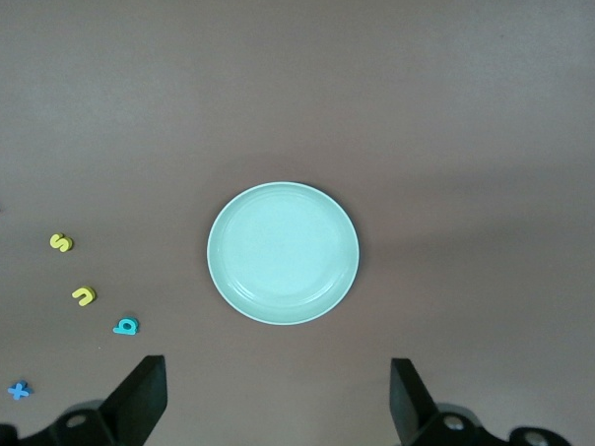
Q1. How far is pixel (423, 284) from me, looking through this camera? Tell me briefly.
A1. It's 53.5 centimetres away.

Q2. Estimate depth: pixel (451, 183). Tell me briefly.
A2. Roughly 49.9 centimetres from the viewpoint.

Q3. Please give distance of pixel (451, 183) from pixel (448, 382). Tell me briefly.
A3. That's roughly 31.0 centimetres.

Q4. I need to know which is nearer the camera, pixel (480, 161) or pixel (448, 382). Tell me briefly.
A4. Should be pixel (480, 161).

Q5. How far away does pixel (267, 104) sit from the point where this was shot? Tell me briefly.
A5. Looks like 47.6 centimetres.

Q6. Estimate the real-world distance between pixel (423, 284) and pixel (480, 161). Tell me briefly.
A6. Somewhere around 18.3 centimetres.

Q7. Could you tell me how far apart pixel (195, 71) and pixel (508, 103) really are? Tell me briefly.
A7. I'd say 39.2 centimetres.

